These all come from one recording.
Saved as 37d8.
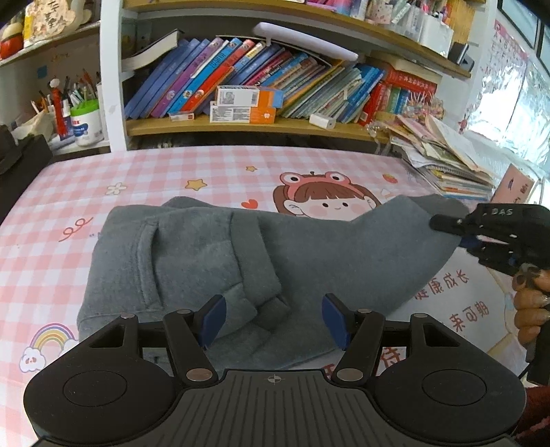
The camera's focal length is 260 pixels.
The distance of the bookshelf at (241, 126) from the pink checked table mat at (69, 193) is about 37.7 cm.
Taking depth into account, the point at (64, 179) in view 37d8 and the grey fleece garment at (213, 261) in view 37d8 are 41.7 cm apart.
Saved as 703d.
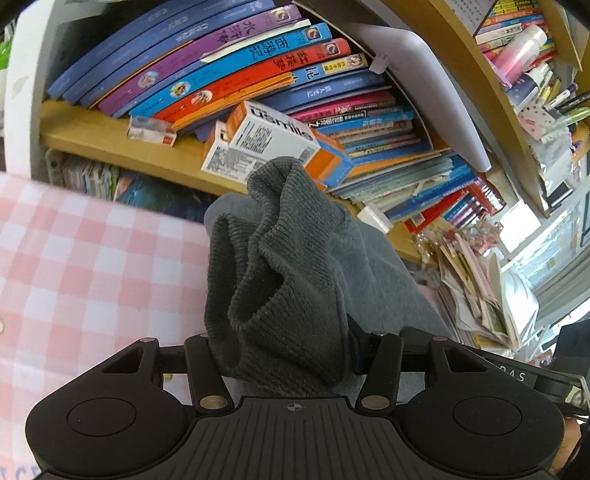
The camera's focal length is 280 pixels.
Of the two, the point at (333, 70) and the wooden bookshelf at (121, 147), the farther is the point at (333, 70).
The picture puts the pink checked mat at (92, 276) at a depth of 17.5 cm.
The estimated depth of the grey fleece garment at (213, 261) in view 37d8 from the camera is 21.0 cm.
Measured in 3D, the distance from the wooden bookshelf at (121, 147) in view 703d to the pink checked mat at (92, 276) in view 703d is 13.2 cm.
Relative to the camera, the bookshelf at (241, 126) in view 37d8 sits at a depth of 51.9 cm.
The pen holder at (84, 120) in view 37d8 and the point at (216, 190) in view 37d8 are 40.0 cm apart.
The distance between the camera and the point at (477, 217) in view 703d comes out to 53.8 cm.
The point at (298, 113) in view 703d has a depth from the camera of 29.5 cm.
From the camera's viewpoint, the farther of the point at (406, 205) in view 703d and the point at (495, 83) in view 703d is the point at (406, 205) in view 703d.
